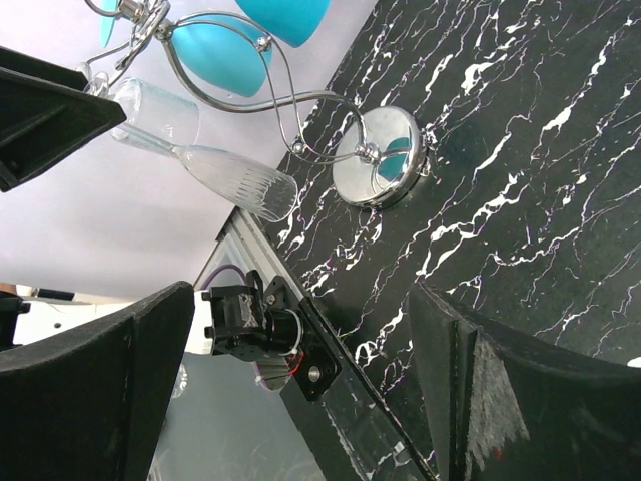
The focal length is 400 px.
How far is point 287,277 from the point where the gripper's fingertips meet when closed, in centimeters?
47.2

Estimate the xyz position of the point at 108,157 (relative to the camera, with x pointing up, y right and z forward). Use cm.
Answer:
(13.5, -33.3, 61.2)

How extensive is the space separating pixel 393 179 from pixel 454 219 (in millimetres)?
93

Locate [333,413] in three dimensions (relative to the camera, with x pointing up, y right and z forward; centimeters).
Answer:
(-21.2, 1.5, 49.3)

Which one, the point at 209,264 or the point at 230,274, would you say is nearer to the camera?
the point at 230,274

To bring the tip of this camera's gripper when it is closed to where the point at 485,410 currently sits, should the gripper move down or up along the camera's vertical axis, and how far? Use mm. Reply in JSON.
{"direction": "down", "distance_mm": 19}

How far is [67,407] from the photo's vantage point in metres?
0.071

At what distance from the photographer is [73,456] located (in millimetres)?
74

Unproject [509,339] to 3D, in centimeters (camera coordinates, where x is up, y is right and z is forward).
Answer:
(-2.2, 4.3, 8.9)

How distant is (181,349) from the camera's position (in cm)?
13.6

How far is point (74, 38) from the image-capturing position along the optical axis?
1.664 feet

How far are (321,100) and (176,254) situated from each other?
403mm

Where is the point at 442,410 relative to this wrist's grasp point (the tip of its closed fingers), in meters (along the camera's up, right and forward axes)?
(-0.031, 0.043, -0.038)

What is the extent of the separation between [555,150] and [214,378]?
62.1cm

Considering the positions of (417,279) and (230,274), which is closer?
(417,279)

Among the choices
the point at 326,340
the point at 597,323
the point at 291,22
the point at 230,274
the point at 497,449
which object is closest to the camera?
the point at 497,449

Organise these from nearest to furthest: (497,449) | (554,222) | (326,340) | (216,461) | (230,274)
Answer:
(497,449) < (554,222) < (326,340) < (216,461) < (230,274)

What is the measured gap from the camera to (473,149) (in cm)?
44.0

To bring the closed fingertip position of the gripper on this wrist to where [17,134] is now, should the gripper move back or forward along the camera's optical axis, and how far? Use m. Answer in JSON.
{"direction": "forward", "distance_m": 0.070}

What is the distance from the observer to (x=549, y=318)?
0.346 m

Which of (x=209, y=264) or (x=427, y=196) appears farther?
(x=209, y=264)

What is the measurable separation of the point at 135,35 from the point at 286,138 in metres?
0.412

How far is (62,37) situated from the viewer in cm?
50.2

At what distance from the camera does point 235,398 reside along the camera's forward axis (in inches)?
25.24

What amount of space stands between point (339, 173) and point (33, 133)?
0.383 m

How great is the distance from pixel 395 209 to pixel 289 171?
249 millimetres

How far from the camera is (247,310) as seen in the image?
1.543ft
